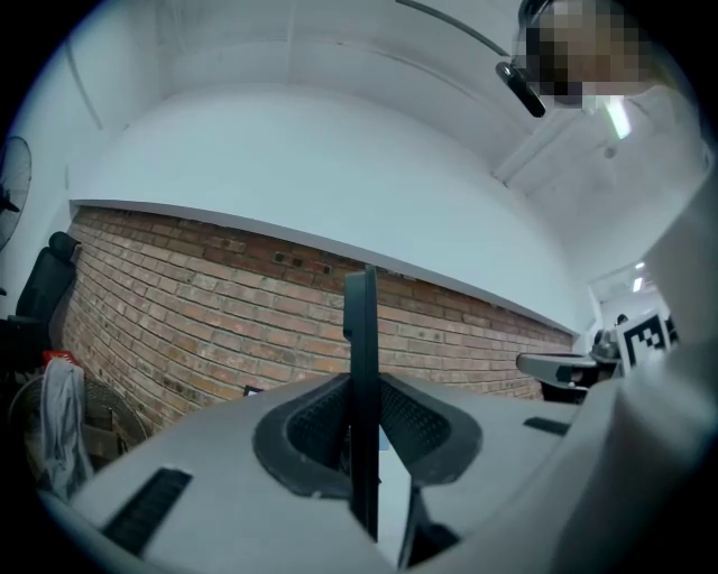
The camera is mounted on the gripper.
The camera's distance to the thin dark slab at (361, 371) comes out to 10.1 cm.
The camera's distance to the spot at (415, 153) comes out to 89.7 cm.
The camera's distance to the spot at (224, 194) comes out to 49.2 cm.
